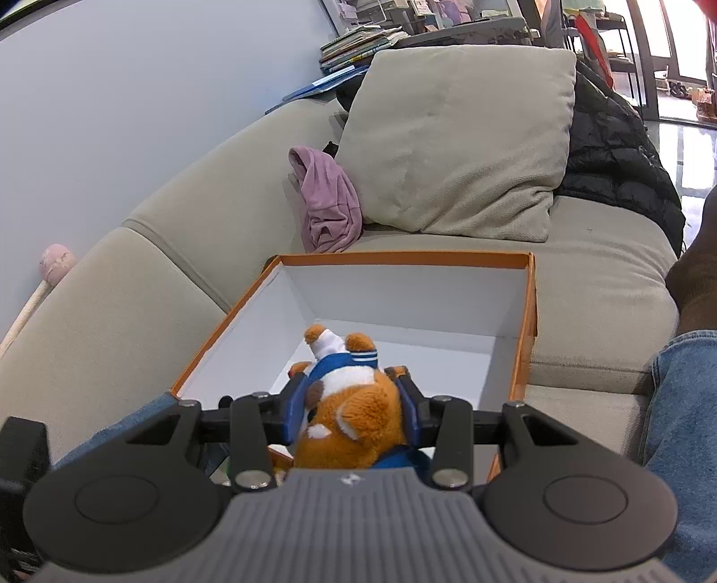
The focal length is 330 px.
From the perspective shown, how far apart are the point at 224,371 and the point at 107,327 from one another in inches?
8.80

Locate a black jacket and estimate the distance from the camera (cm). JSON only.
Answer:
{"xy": [618, 152], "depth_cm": 40.2}

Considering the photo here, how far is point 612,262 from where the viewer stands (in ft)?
1.15

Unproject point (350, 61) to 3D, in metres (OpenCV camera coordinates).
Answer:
(-0.024, -0.869, 0.970)

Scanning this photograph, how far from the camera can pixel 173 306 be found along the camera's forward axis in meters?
0.46

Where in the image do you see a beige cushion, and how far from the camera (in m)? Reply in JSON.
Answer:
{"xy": [457, 139], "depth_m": 0.467}

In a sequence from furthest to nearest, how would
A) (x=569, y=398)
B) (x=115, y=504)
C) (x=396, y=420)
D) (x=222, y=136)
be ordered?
(x=222, y=136) → (x=569, y=398) → (x=396, y=420) → (x=115, y=504)

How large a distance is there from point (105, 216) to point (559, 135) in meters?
0.86

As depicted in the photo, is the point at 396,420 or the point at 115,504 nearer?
the point at 115,504

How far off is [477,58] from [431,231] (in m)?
0.35

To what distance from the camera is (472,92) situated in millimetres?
461

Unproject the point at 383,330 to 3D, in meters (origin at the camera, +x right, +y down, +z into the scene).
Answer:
(0.033, 0.032, 0.414)

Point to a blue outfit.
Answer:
[338,363]

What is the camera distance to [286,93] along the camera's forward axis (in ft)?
3.03

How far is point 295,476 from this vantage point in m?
0.06

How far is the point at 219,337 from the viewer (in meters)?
0.34

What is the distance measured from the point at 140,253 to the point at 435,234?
18.71 inches

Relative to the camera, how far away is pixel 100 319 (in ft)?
1.26

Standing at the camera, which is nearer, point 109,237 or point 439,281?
point 439,281

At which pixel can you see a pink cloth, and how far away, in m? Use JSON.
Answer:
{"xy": [326, 202], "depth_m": 0.562}

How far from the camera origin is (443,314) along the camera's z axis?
1.176ft
